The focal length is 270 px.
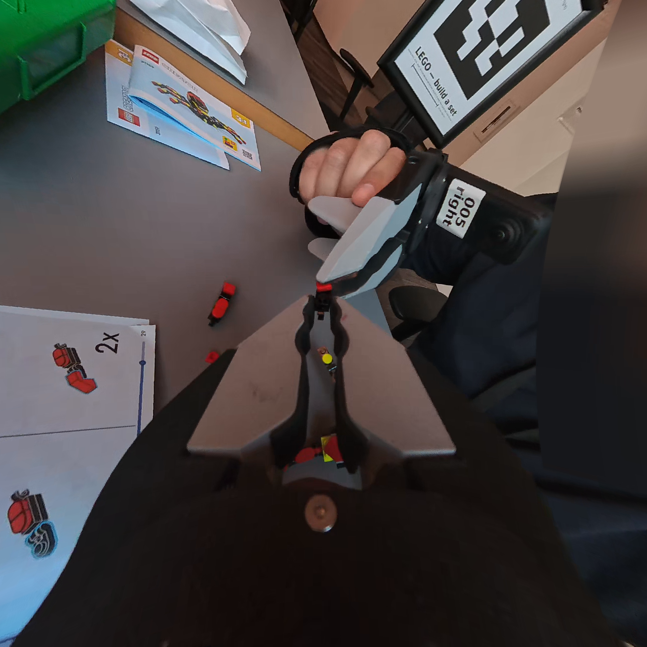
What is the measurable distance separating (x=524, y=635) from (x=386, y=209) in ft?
0.524

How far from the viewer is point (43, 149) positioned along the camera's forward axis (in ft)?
0.595

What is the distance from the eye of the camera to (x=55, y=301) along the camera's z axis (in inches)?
5.83

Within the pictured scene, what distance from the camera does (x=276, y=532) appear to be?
0.155 feet

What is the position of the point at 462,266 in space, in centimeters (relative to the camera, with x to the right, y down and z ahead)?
(19.5, -8.0, 38.0)

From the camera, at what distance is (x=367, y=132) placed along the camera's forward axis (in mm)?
197

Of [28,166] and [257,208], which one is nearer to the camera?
[28,166]

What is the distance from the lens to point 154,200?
21.8cm

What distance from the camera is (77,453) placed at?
0.120m

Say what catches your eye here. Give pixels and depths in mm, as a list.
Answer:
- framed sign (490,52): 518 mm
- green bin (42,45): 162 mm
- grey table (122,227): 191 mm
- open instruction booklet (70,420): 125 mm

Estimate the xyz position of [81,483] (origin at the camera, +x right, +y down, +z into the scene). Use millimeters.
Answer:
(-103, 68, 116)

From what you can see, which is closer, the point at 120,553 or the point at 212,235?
the point at 120,553

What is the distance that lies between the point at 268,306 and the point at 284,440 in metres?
0.180

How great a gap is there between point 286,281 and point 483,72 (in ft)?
2.117

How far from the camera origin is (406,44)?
1.641 feet

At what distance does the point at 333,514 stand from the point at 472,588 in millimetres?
23

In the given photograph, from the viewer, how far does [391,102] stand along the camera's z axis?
1.464 m

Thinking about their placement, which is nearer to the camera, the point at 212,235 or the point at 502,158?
the point at 212,235
